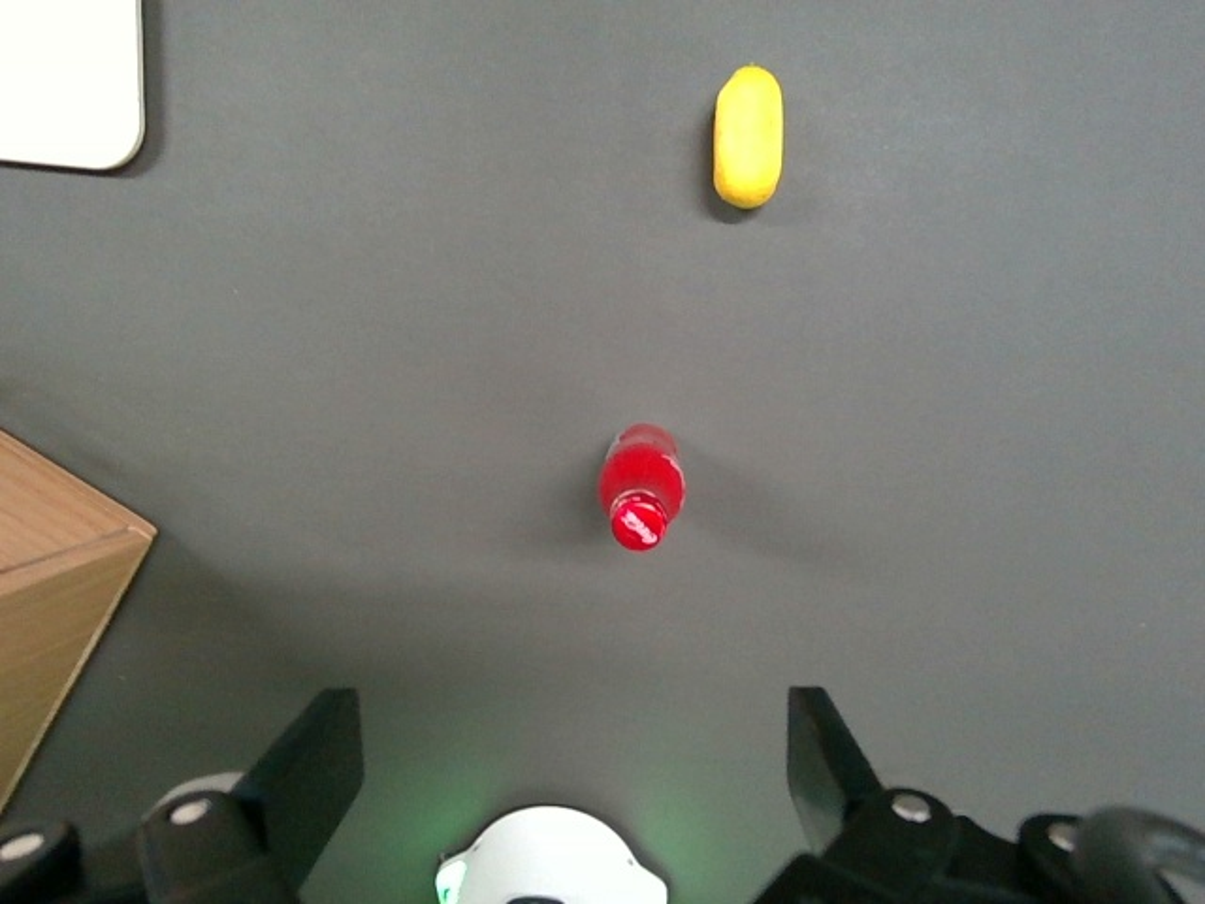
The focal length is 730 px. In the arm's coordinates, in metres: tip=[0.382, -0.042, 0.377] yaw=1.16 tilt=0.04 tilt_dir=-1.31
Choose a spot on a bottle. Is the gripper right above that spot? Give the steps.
Bottle: pixel (642, 484)
Going straight down, the gripper lands at: (612, 476)
Offset right in the picture: about 0.017 m
Offset up in the picture: about -0.001 m
Picture right, in the arm's axes = (cos(yaw), sin(yaw)) = (cos(1.16), sin(1.16)) = (0.399, 0.917)
Picture up, in the arm's axes = (-sin(yaw), cos(yaw)) = (-0.917, 0.399)
Move = offset right * picture right + offset up * picture up = 0.017 * (0.399, 0.917) + (-0.001) * (-0.917, 0.399) = (0.008, 0.015) m
Goal = tip + move = (0.382, -0.042) + (0.008, 0.015) = (0.390, -0.027) m
Distance to move = sqrt(0.008^2 + 0.015^2) = 0.017 m
Lined up (within 0.02 m)? 0.017 < 0.02, so yes
